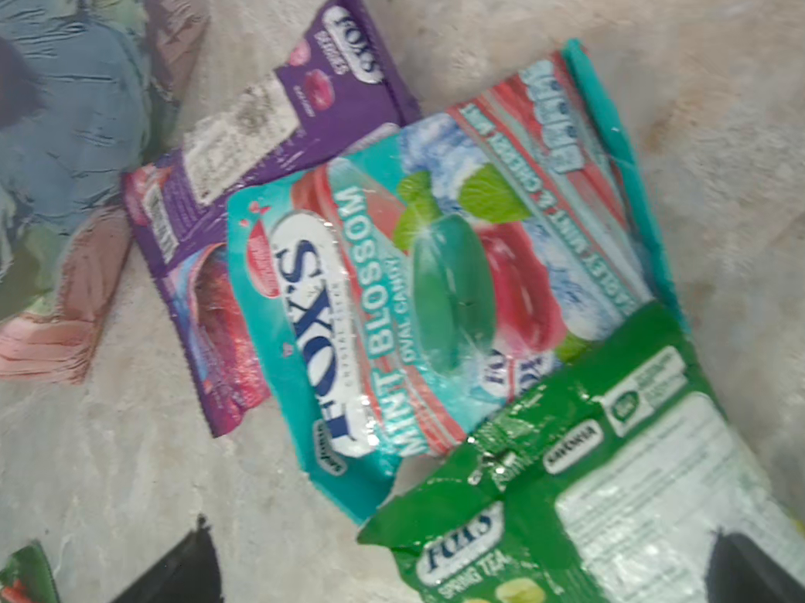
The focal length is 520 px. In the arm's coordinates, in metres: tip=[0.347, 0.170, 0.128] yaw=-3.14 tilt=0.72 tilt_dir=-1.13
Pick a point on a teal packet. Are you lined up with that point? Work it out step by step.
Teal packet: pixel (430, 283)
Going straight down, the gripper lands at: (547, 475)
Error right in the picture ≈ -0.038 m
Error up in the picture ≈ 0.060 m
Picture right, in the arm's axes = (cos(yaw), sin(yaw)) = (cos(-3.14), sin(-3.14)) = (-1.000, -0.002)
Picture up, in the arm's axes = (-sin(yaw), cos(yaw)) = (0.002, -1.000)
Move = error right * picture right + error up * picture up = -0.038 * (-1.000, -0.002) + 0.060 * (0.002, -1.000) = (0.038, -0.060) m
Goal = tip + move = (0.347, 0.170) + (0.038, -0.060) = (0.385, 0.110) m
Length of the move = sqrt(0.038^2 + (-0.060)^2) = 0.071 m
Lined up (within 0.02 m)? 0.071 >= 0.02, so no
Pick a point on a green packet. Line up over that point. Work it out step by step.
Green packet: pixel (608, 565)
Going straight down, the gripper lands at: (547, 475)
Error right in the picture ≈ 0.018 m
Error up in the picture ≈ -0.022 m
Picture right, in the arm's axes = (cos(yaw), sin(yaw)) = (cos(-3.14), sin(-3.14)) = (-1.000, -0.002)
Picture up, in the arm's axes = (-sin(yaw), cos(yaw)) = (0.002, -1.000)
Move = error right * picture right + error up * picture up = 0.018 * (-1.000, -0.002) + (-0.022) * (0.002, -1.000) = (-0.018, 0.022) m
Goal = tip + move = (0.347, 0.170) + (-0.018, 0.022) = (0.329, 0.192) m
Length of the move = sqrt((-0.018)^2 + 0.022^2) = 0.028 m
Lined up to begin with (within 0.02 m)? 0.028 >= 0.02, so no
